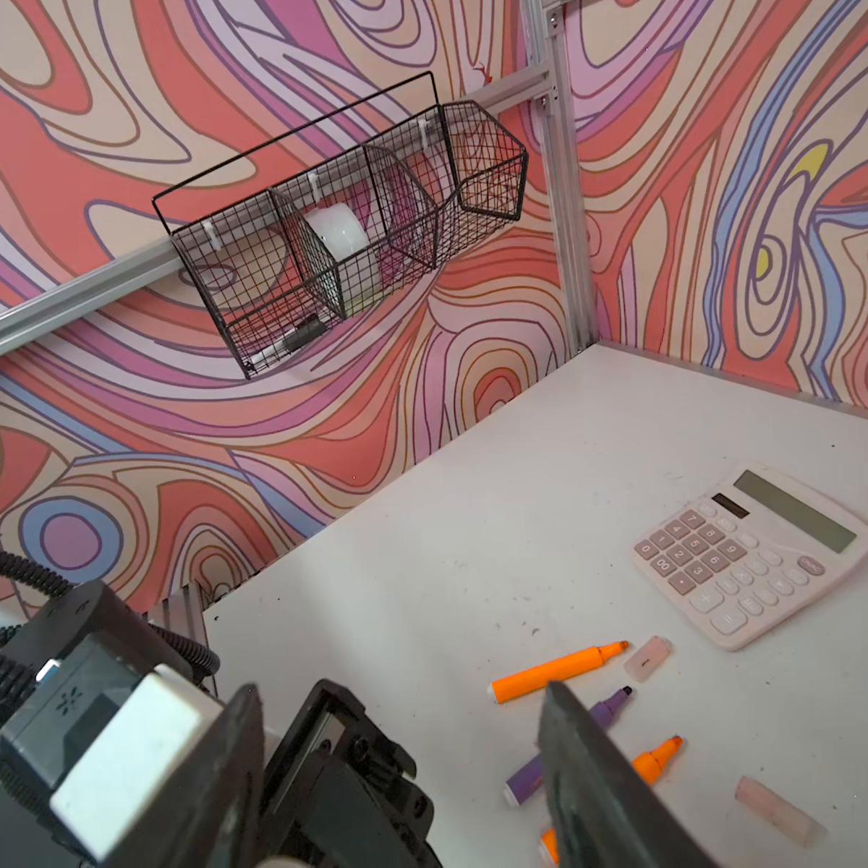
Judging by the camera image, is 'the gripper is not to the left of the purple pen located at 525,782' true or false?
False
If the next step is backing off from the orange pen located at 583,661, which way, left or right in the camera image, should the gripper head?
Left
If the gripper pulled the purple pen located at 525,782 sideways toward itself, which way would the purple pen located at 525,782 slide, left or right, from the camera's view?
Left
